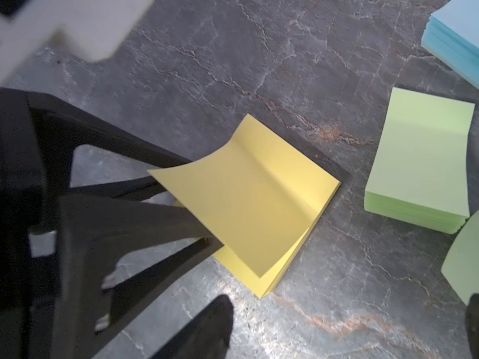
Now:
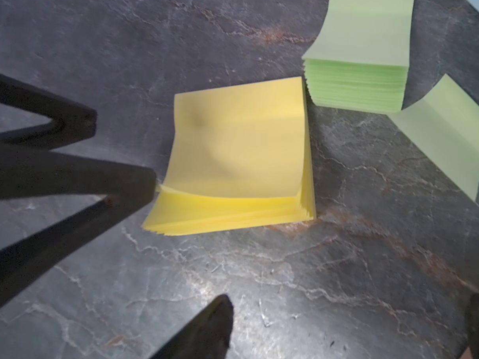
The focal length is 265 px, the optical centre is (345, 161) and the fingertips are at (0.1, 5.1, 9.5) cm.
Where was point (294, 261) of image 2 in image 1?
out of view
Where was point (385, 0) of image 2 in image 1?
[443, 117]
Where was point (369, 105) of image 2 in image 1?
[420, 222]
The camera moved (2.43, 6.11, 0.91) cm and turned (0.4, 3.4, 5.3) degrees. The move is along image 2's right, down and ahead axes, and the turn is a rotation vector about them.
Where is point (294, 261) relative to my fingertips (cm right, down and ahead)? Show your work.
In image 1: out of view, so can't triangulate
Depth by eye ≈ 14.7 cm
Right of the camera ≈ -2.9 cm
Down from the camera ≈ 5.2 cm
Offset = (right, down, depth) - fingertips = (-2.9, 5.2, 14.7) - (0.1, 5.1, 9.5) = (-3.0, 0.1, 5.2) cm
Between the fingers? no
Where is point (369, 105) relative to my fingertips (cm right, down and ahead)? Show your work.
In image 1: (420, 222)
Lens distortion: small
Corrected for the turn = (420, 222) rotated by (-0.4, -3.4, -5.3) degrees = (409, 217)
Parallax in y = 217 - 105 = 112 px
Pixels from centre = 217 - 161 = 56 px
Depth = (focal length · move down - pixels from centre · move ahead) / parallax = (265 · 6.11 - 56 · 0.91) / 112 = (1619.15 - 50.96) / 112 = 1568.19 / 112 = 14.0 cm
Right of the camera ≈ 1.2 cm
Down from the camera ≈ -2.7 cm
Offset = (right, down, depth) - fingertips = (1.2, -2.7, 14.0) - (0.1, 5.1, 9.5) = (1.1, -7.8, 4.5) cm
Between the fingers? no
